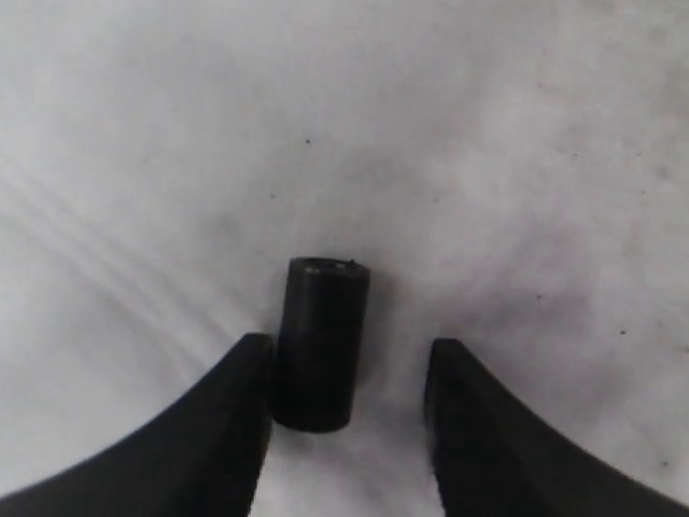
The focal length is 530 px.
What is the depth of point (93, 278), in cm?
11.8
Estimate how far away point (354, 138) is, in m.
0.115
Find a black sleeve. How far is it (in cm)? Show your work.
Position in the image: (319, 341)
Edge pixels: (278, 339), (359, 350)
Size in pixels = √((359 − 278)² + (350 − 339)²) = 82 px
True size ≈ 1.7 cm
Depth = focal length × true size / size in pixels = 530 × 1.7 / 82 = 11.0 cm
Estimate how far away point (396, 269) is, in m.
0.117
